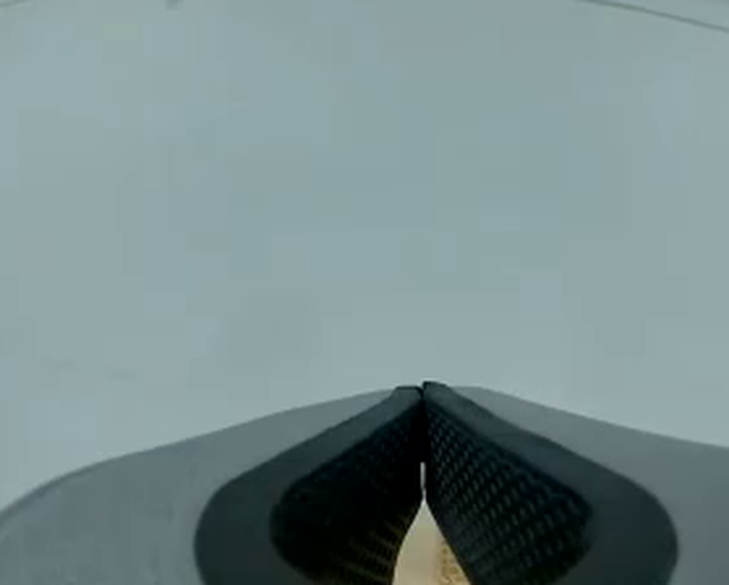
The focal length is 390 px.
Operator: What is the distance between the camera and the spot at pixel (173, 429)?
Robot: around 805 millimeters
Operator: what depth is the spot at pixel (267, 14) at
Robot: around 907 millimeters
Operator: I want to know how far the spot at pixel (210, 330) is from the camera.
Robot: around 823 millimeters
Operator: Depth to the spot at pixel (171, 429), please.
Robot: around 804 millimeters
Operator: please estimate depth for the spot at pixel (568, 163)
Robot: around 852 millimeters
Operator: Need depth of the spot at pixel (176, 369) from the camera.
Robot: around 816 millimeters
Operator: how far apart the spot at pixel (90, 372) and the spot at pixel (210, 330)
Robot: around 305 millimeters
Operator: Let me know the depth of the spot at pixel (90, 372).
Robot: around 817 millimeters
